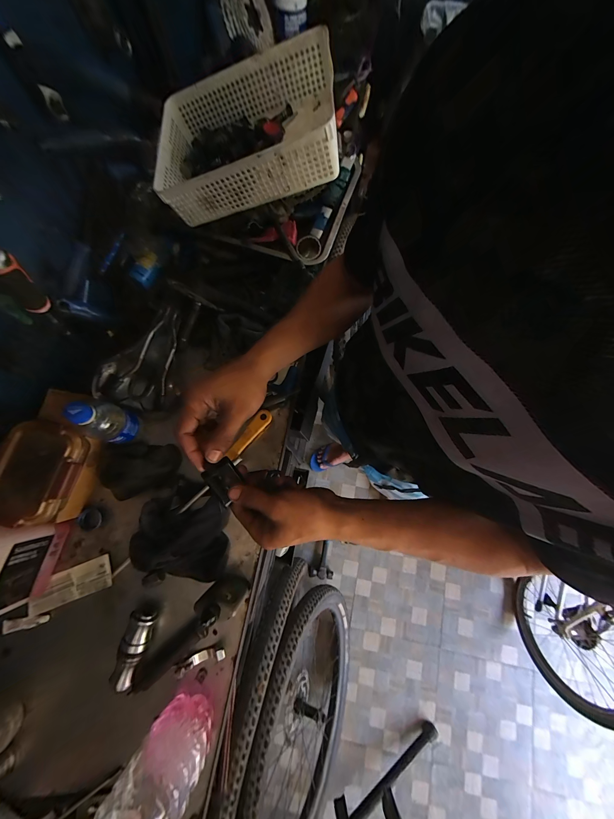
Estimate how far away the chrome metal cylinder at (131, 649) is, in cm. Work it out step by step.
Edges: (150, 605), (116, 692)
True size ≈ 15.4 cm
Size in the image = √((150 - 116)² + (692 - 605)²) = 93 px
Focal length ≈ 280 px
Distance = focal length · true size / size in the image = 280 · 15.4 / 93 = 46.4 cm
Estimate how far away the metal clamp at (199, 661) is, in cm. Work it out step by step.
Edges: (174, 671), (225, 650)
True size ≈ 9.0 cm
Size in the image = √((225 - 174)² + (671 - 650)²) = 55 px
Distance = focal length · true size / size in the image = 280 · 9.0 / 55 = 45.8 cm
